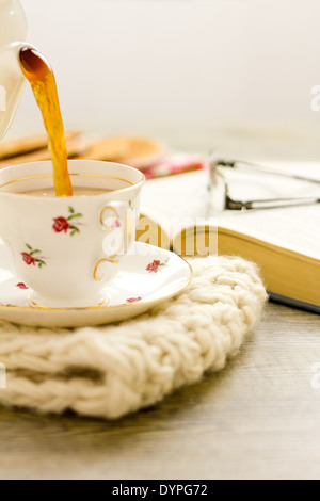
The camera sees the cup handle at a depth of 50.5 cm.
